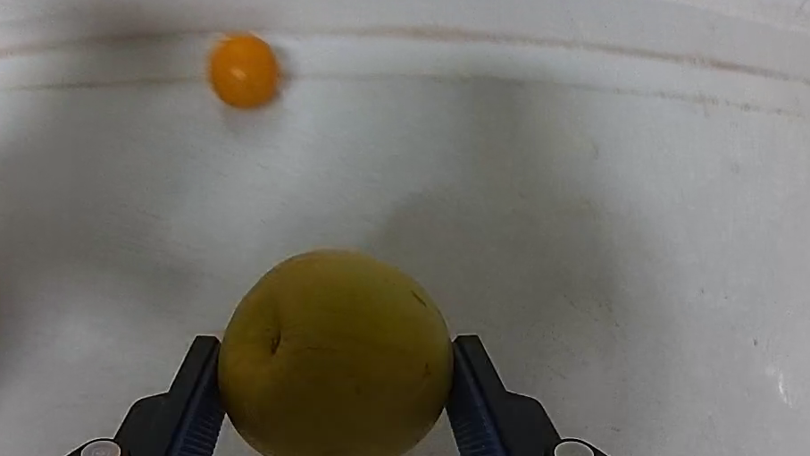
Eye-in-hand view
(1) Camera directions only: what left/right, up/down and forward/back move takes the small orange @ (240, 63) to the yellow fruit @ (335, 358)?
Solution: 41 mm to the right / 87 mm down / 136 mm back
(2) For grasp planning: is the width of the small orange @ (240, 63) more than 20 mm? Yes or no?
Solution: yes
